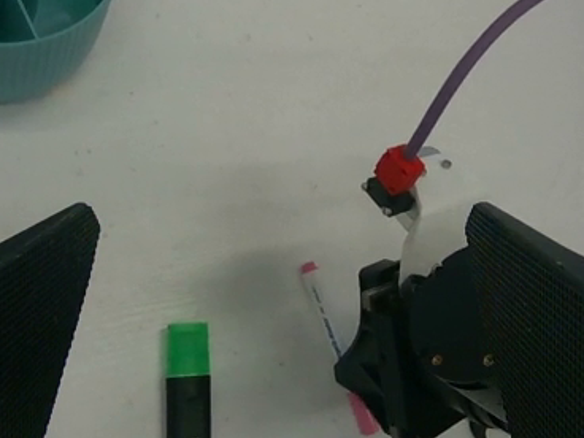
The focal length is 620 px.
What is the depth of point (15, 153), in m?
0.40
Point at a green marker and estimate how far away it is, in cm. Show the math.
Position in the image: (188, 370)
Edges: (165, 418), (210, 418)
Size in pixels = 210 - 165 = 45 px
True size: about 2.6 cm
Distance = focal length * true size / size in pixels = 620 * 2.6 / 45 = 35.8 cm
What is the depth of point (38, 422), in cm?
11.9
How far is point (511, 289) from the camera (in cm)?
12.2
